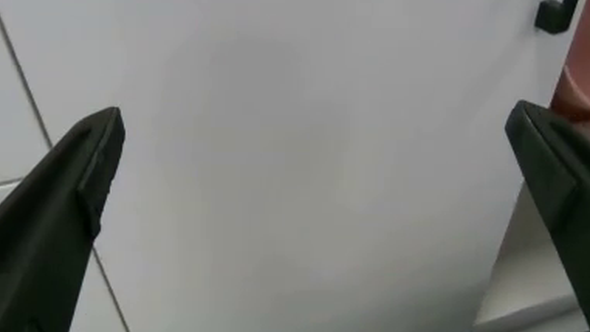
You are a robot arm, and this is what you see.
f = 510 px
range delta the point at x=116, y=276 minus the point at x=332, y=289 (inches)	-4
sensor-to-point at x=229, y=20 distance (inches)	11
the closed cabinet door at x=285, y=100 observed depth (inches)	13
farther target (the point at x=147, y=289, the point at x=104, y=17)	point at x=147, y=289
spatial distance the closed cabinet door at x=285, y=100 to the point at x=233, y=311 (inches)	8
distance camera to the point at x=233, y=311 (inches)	18
